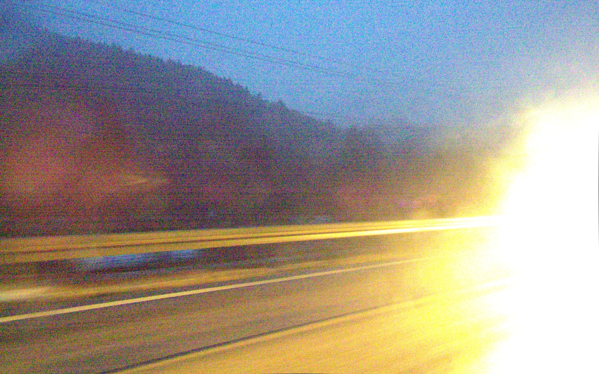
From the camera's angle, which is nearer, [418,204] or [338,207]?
[338,207]

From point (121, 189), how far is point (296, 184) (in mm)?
23956

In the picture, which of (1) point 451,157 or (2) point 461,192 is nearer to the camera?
(2) point 461,192

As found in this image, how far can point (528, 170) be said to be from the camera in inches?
1600

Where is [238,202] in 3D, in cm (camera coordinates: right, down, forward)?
(-444, 90, 2170)

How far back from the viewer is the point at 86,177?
56.2ft

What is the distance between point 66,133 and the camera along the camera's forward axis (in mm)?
14827

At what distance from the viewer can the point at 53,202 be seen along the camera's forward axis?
605 inches

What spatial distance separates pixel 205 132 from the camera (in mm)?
19242

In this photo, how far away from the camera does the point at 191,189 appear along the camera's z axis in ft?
65.2

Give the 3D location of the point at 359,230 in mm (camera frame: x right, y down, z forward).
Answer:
(1284, 881, 6836)

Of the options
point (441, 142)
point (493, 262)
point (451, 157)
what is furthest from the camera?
point (441, 142)

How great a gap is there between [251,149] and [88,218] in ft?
31.8

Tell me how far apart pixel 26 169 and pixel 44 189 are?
1.37 m

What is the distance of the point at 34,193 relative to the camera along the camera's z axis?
14879 mm

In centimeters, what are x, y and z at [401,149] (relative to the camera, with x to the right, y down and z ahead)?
(1214, -470, 3722)

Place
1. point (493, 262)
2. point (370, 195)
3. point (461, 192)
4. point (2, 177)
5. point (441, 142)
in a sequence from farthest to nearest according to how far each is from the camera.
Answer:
point (441, 142), point (461, 192), point (370, 195), point (2, 177), point (493, 262)

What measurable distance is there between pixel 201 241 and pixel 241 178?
1498 cm

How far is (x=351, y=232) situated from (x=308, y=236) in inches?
44.3

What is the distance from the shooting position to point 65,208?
16342 mm

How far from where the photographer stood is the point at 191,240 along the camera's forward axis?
16.5 ft

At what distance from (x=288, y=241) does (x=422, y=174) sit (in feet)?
102

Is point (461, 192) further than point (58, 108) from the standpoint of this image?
Yes
